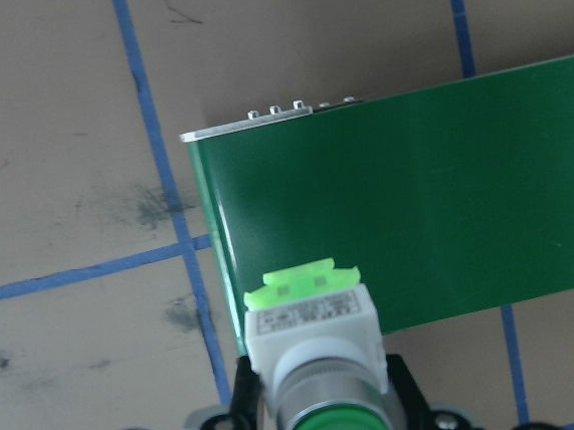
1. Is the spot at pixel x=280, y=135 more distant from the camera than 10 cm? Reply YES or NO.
YES.
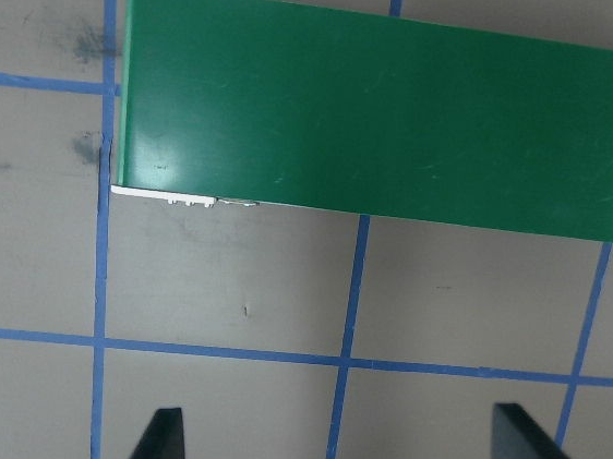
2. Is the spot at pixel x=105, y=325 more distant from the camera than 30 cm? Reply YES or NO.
YES.
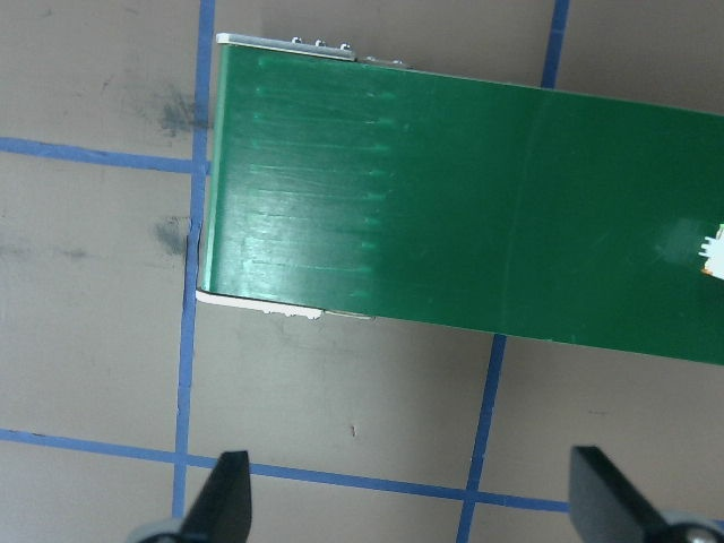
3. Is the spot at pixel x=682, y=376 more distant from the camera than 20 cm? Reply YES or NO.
YES.
